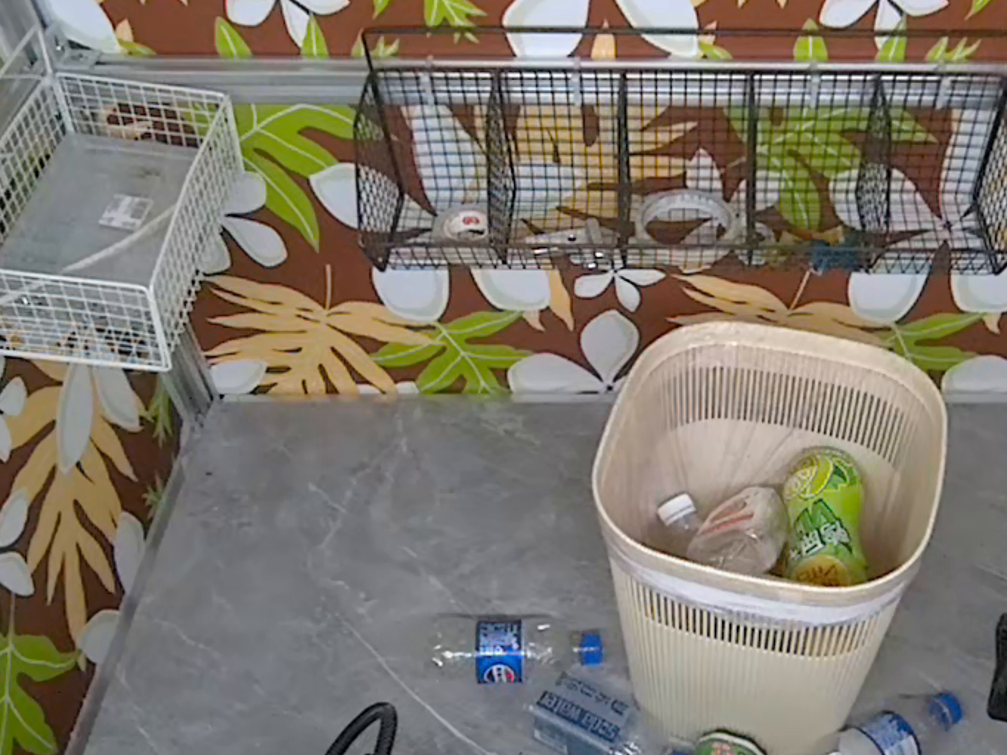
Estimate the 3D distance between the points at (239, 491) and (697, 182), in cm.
57.7
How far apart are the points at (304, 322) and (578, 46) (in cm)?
44.4
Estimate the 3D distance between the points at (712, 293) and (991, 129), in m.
0.323
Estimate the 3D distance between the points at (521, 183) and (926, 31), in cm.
38.2
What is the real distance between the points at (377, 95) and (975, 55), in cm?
51.7
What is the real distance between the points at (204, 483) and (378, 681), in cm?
33.3
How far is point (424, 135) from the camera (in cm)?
97.2
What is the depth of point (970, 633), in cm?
103.3
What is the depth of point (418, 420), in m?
1.215
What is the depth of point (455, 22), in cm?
91.7
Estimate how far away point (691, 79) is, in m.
0.929
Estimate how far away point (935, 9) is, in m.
0.908
